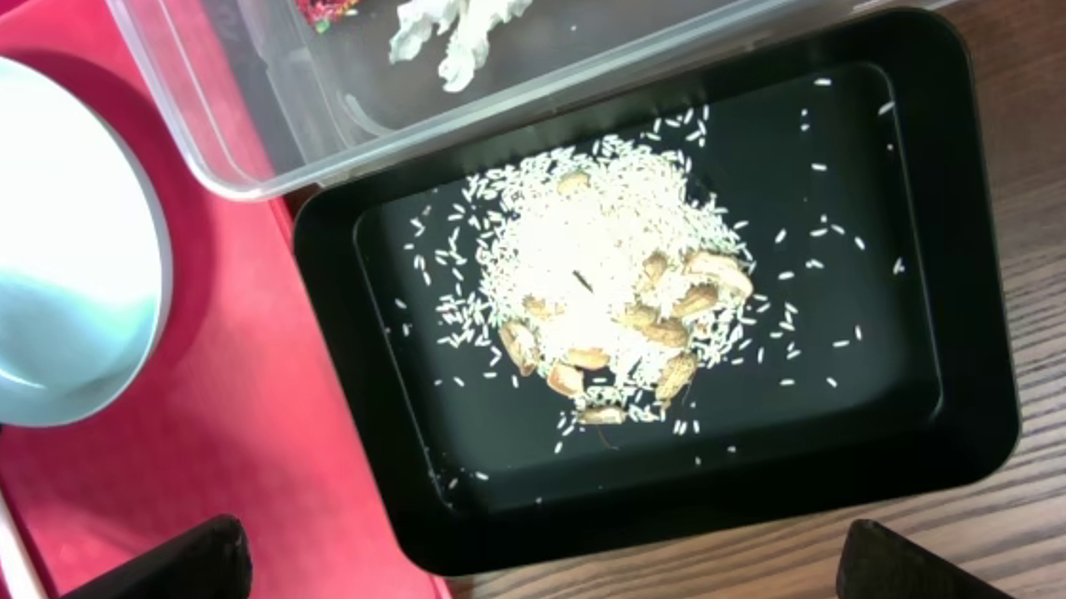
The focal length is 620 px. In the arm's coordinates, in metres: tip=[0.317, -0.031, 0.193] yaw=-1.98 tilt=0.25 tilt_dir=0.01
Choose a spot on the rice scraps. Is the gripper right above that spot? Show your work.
Rice scraps: at (588, 288)
Where the gripper would land: (589, 314)
Error right in the picture ≈ -0.001 m
Error up in the picture ≈ 0.012 m
Picture right, in the arm's axes = (cos(yaw), sin(yaw)) = (cos(-1.98), sin(-1.98)) = (-0.398, -0.917)
Picture up, in the arm's axes = (-sin(yaw), cos(yaw)) = (0.917, -0.398)
Move = error right * picture right + error up * picture up = -0.001 * (-0.398, -0.917) + 0.012 * (0.917, -0.398) = (0.011, -0.004) m
New position = tip + move = (0.317, -0.031) + (0.011, -0.004) = (0.328, -0.035) m
Distance to move = sqrt(0.011^2 + (-0.004)^2) = 0.012 m
Lined up (within 0.02 m)? 0.012 < 0.02, so yes
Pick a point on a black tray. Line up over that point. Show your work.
Black tray: at (968, 267)
Where the gripper would land: (589, 314)
Error right in the picture ≈ 0.150 m
Error up in the picture ≈ 0.027 m
Picture right, in the arm's axes = (cos(yaw), sin(yaw)) = (cos(-1.98), sin(-1.98)) = (-0.398, -0.917)
Picture up, in the arm's axes = (-sin(yaw), cos(yaw)) = (0.917, -0.398)
Move = error right * picture right + error up * picture up = 0.150 * (-0.398, -0.917) + 0.027 * (0.917, -0.398) = (-0.035, -0.148) m
New position = tip + move = (0.317, -0.031) + (-0.035, -0.148) = (0.282, -0.179) m
Distance to move = sqrt((-0.035)^2 + (-0.148)^2) = 0.152 m
Already lined up (within 0.02 m)? 0.152 >= 0.02, so no
